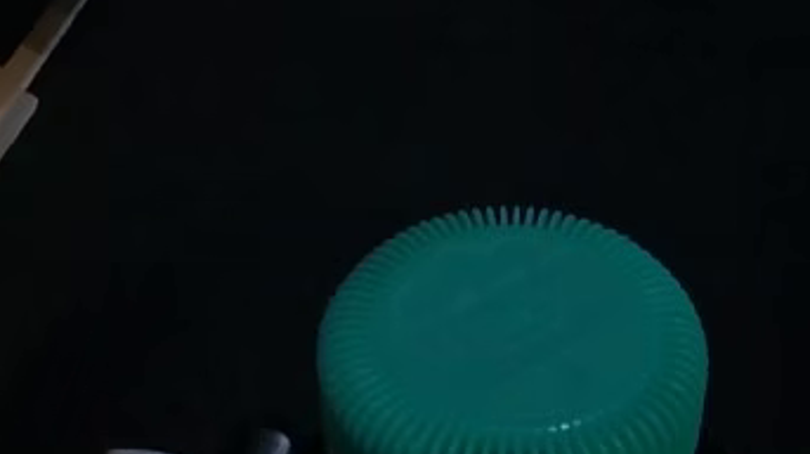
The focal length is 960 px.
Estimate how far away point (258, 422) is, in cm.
57.6
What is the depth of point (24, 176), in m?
0.605
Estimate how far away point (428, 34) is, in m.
0.611
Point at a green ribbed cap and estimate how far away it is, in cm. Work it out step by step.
Position in the image: (513, 353)
Endpoints: (324, 406), (702, 406)
Size in pixels = 702 - 324 = 378 px
True size ~ 2.9 cm
Depth = focal length * true size / size in pixels = 960 * 2.9 / 378 = 7.4 cm
